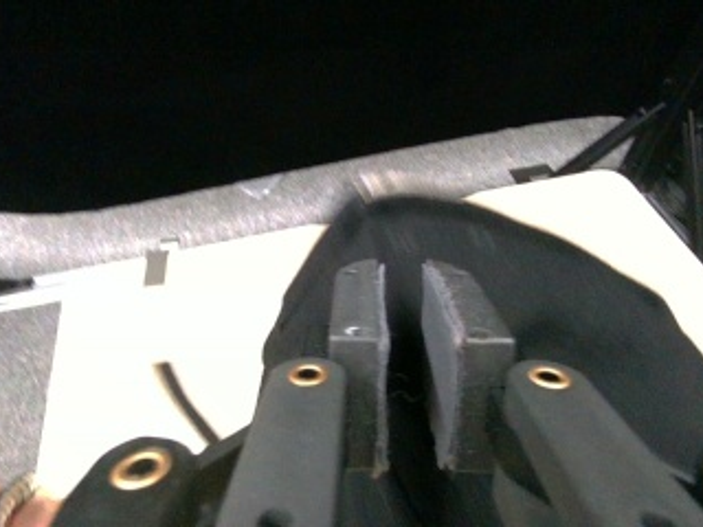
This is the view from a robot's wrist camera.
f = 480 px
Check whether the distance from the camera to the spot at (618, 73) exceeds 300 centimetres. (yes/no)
No.
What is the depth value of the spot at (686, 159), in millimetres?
1245 millimetres.
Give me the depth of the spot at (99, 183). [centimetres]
117.4 centimetres.
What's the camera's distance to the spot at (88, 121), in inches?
40.6 inches.
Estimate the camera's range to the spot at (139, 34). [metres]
0.909 metres.
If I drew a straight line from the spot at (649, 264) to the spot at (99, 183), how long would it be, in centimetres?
117.3 centimetres.
